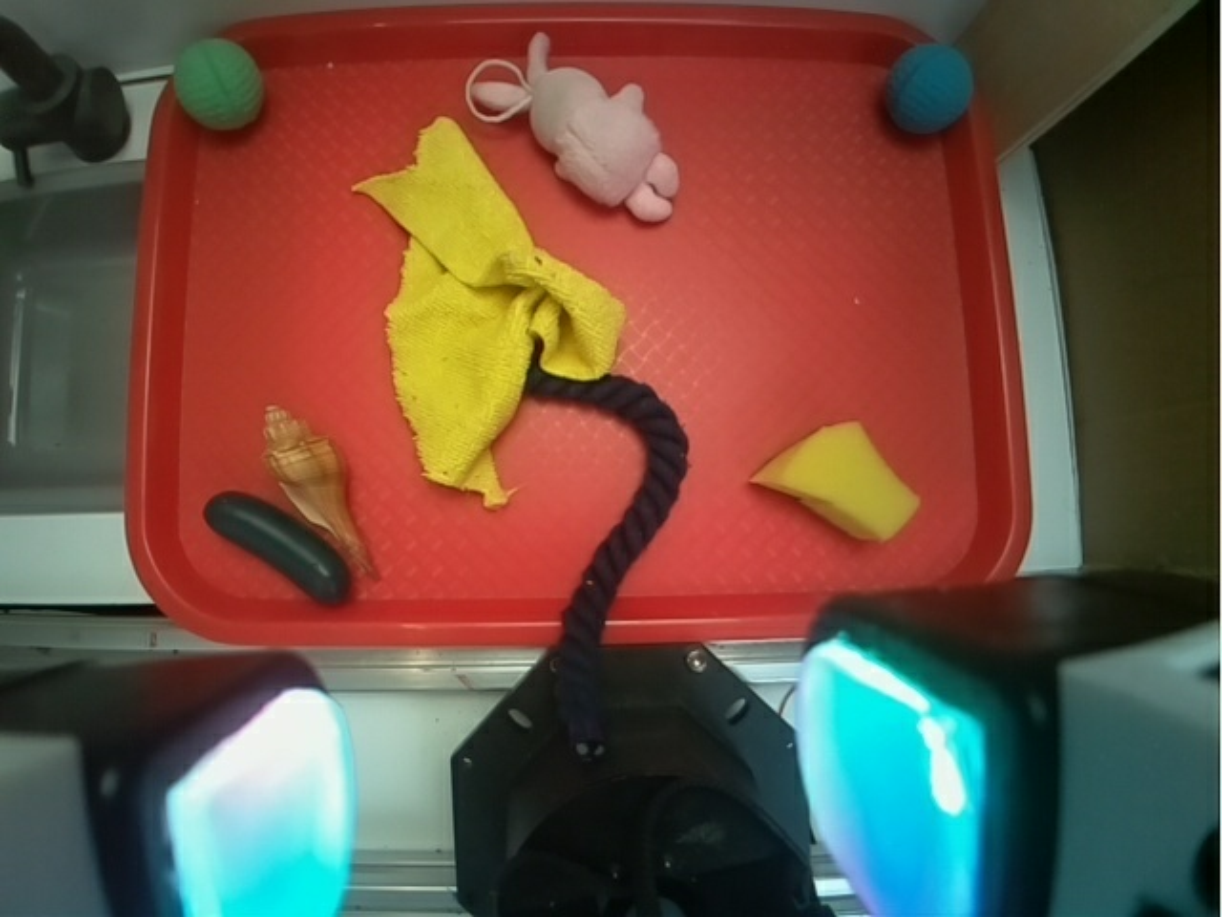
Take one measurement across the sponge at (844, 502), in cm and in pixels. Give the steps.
Real size ≈ 5.6 cm
Edges: (797, 443), (876, 541)
Apparent size = sqrt((876 - 797)^2 + (541 - 443)^2) = 126 px
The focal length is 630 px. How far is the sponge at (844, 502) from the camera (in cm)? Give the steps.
Distance = focal length * real size / apparent size = 630 * 5.6 / 126 = 28.0 cm
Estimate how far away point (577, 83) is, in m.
0.257
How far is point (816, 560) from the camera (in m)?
0.284
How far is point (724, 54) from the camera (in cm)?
29.7
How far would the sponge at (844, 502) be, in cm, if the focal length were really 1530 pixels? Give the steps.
Distance = focal length * real size / apparent size = 1530 * 5.6 / 126 = 68.0 cm
